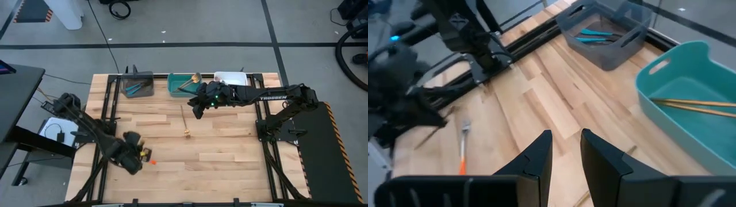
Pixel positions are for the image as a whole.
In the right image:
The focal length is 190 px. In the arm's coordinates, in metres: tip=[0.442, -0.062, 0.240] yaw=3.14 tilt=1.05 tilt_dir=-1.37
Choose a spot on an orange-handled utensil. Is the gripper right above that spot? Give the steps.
Orange-handled utensil: pixel (463, 154)
Spot straight below the gripper: (608, 204)
Error right in the picture: about -0.308 m
Error up in the picture: about 0.118 m
Picture right, in the arm's axes = (cos(yaw), sin(yaw)) = (cos(3.14), sin(3.14)) = (-1.000, 0.002)
Picture up, in the arm's axes = (-sin(yaw), cos(yaw)) = (-0.002, -1.000)
Move = error right * picture right + error up * picture up = -0.308 * (-1.000, 0.002) + 0.118 * (-0.002, -1.000) = (0.308, -0.119) m
New position = tip + move = (0.442, -0.062) + (0.308, -0.119) = (0.750, -0.181) m
Length of the move = sqrt(0.308^2 + (-0.119)^2) = 0.330 m
Lined up (within 0.02 m)? 0.330 >= 0.02, so no
